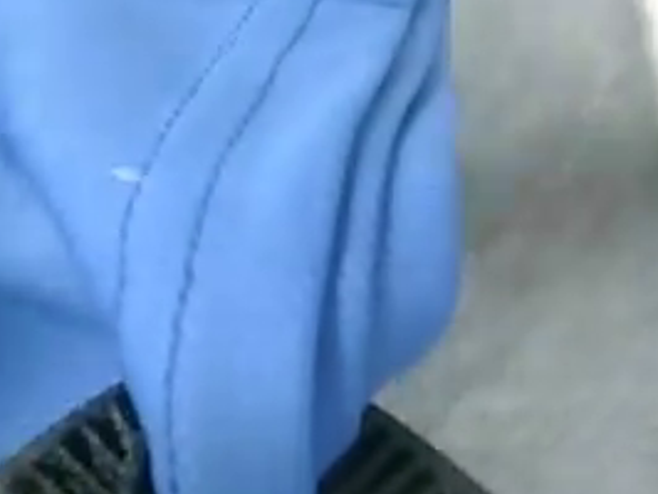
What's the z-distance of pixel 260,445 from the camera? [mm] Answer in JSON.
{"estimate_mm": 113}
Is pixel 604,435 more distant from the camera than 500mm? Answer in JSON.
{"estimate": false}
In this picture, how far from the camera is pixel 379,477? [mm] Answer in JSON.
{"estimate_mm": 113}
Quick one: depth of pixel 181,411? [mm] Answer in JSON.
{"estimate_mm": 115}
